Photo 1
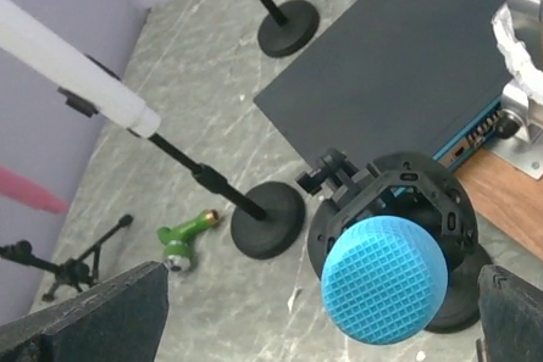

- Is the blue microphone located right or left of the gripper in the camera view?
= right
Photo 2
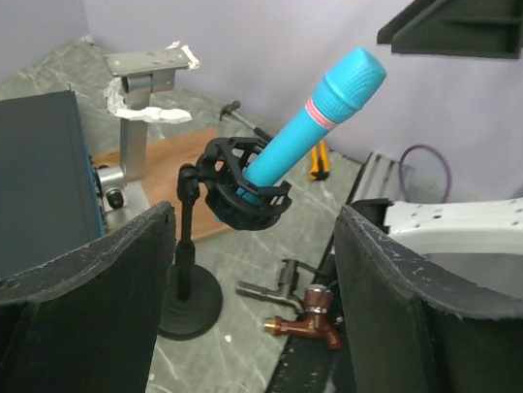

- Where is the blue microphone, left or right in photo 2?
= right
